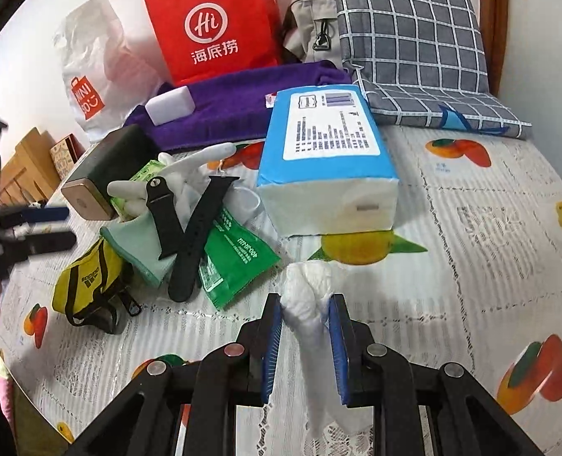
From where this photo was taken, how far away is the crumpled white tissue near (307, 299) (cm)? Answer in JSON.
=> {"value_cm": 11.2}
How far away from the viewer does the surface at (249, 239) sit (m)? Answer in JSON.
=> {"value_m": 0.185}
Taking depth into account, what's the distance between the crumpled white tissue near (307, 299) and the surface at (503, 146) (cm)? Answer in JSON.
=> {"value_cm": 32.4}
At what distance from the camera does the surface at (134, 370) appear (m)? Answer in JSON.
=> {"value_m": 0.145}
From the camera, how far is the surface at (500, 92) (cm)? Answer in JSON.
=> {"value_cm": 37.8}
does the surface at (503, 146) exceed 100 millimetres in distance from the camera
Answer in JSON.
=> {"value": true}
